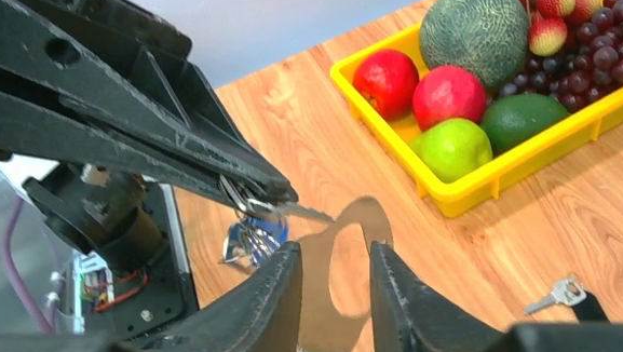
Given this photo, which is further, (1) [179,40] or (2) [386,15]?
(2) [386,15]

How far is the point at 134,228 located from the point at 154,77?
323 mm

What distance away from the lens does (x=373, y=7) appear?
0.755 metres

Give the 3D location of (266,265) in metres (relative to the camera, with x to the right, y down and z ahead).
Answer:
(-0.011, 0.023, 0.119)

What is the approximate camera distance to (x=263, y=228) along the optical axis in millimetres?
168

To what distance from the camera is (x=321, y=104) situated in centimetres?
62.2

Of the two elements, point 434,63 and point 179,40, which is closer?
point 179,40

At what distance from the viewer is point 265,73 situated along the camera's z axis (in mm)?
702

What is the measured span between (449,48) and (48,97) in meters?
0.425

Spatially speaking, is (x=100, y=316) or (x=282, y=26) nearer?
(x=100, y=316)

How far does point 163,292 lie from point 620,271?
42.9 cm

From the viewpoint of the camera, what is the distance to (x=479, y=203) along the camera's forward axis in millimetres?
452

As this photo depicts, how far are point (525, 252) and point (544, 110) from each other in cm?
13.8

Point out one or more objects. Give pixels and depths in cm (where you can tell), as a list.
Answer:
- loose key (556, 293): 37.7 cm
- blue-headed keys (256, 238)

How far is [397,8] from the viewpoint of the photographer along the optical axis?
770 millimetres

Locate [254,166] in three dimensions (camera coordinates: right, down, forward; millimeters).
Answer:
(-20, -3, 163)

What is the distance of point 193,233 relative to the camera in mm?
533

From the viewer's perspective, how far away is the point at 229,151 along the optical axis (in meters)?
0.165
